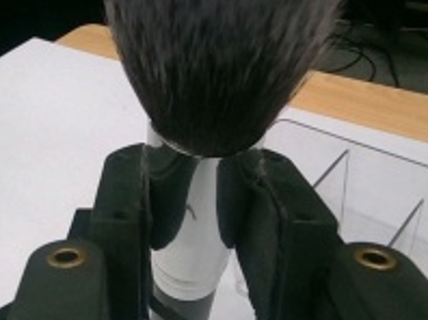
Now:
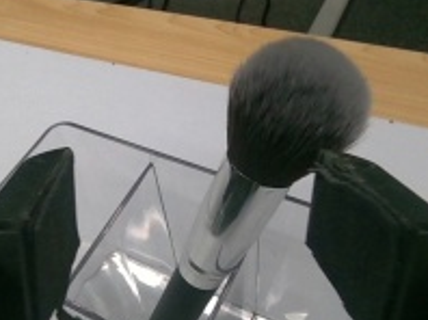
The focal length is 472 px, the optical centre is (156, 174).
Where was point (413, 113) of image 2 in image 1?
out of view
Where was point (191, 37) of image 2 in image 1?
[344, 93]
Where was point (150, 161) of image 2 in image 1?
[347, 147]
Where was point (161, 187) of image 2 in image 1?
[349, 168]
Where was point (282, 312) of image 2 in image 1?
hidden
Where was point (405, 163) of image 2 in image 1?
out of view
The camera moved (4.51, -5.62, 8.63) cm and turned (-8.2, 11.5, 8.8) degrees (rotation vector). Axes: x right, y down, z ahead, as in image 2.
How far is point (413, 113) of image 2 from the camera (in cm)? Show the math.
In image 1: out of view, so can't triangulate
Depth ≈ 31.9 cm
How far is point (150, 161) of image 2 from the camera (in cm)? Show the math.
In image 1: (347, 147)
Lens distortion: small
With the camera's turn undone = (347, 147) rotated by (8.2, -11.5, -8.8) degrees = (236, 61)
Disparity in y = 61 − 161 = -100 px
Pixels from centre = 61 − 174 = -113 px
Depth = (focal length × move down − pixels from centre × move ahead) / disparity = (472 × (-5.62) − (-113) × 8.63) / (-100) = (-2652.64 − (-975.19)) / (-100) = -1677.45 / (-100) = 16.8 cm
